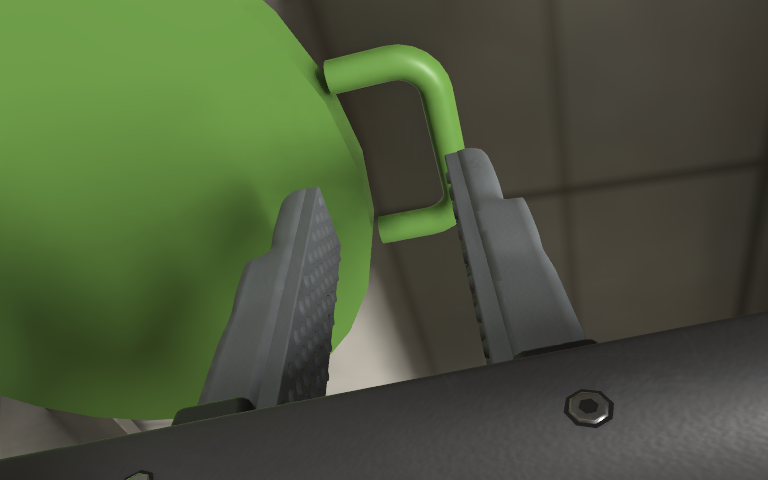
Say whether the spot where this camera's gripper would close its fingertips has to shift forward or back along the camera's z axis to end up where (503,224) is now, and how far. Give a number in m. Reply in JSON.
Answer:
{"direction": "back", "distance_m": 0.042}

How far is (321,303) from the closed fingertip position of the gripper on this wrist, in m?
0.039

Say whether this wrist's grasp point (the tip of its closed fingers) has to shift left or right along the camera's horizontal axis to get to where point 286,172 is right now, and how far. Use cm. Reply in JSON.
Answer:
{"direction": "left", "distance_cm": 3.3}

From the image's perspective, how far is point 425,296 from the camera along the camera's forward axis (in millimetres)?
380

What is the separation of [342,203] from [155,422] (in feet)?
1.419

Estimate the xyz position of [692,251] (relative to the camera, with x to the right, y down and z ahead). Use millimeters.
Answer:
(178, 7, 331)

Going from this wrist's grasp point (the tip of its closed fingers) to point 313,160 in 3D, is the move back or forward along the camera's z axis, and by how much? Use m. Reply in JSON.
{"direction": "forward", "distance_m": 0.029}

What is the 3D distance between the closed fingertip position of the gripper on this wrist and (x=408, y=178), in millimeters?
170

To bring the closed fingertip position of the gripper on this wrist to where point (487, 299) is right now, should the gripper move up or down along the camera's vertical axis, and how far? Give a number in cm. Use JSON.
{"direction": "down", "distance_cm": 2.0}

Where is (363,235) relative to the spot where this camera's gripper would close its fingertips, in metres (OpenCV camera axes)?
(-0.009, 0.009, 0.048)

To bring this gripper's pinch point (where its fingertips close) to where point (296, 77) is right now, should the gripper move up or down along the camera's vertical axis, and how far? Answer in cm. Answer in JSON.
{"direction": "up", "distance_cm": 3.6}

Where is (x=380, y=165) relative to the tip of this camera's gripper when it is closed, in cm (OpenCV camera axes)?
(-0.4, -3.1, 16.4)

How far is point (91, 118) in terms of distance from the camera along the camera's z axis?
0.174 meters

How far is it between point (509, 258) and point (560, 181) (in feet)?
0.736

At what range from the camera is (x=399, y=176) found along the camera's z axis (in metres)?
0.320

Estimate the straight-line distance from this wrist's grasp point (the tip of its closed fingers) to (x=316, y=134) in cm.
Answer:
3.9

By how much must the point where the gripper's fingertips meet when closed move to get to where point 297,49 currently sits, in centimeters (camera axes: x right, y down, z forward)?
(-2.7, -4.6, 1.5)

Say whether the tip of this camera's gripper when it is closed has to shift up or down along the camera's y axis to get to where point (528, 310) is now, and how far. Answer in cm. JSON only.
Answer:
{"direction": "down", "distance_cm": 2.1}

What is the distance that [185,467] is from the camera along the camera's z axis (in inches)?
2.56

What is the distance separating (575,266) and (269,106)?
0.788ft
